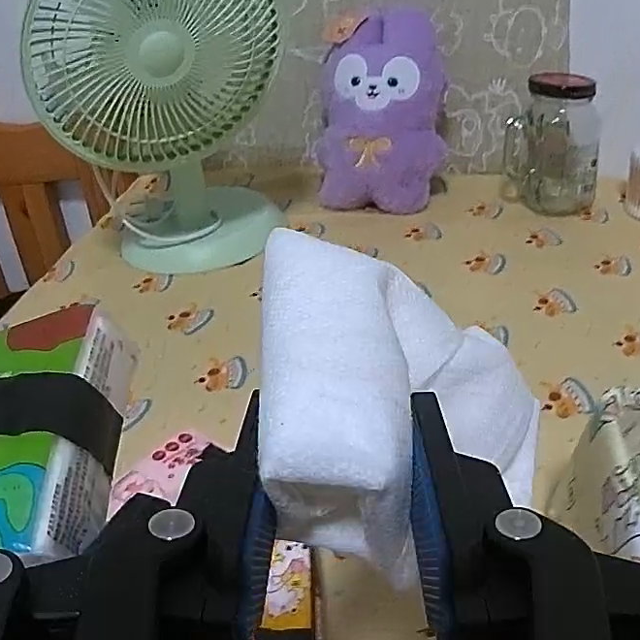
Operator: If the pink pack is to end up where the purple plush is now, must it go left or right in the camera view?
A. left
B. right
Robot: B
Operator: For a grab at the centre of this view, which way should the robot correct to get the pink pack, right or left?
A. right
B. left
Robot: B
Operator: Measuring in pixels up from the bottom edge of the photo, is the green fan at a lesser height than the pink pack?
A. yes
B. no
Robot: B
Operator: In a horizontally flipped copy of this photo, is the green fan to the right or left of the purple plush?
A. right
B. left
Robot: A
Operator: Pulled directly away from the camera, would the pink pack lead the way ahead of the purple plush?
A. no
B. yes
Robot: A
Operator: Moving at the same steady speed straight from the camera, which could the gripper reach last, the purple plush or the pink pack?
A. the pink pack
B. the purple plush
Robot: B
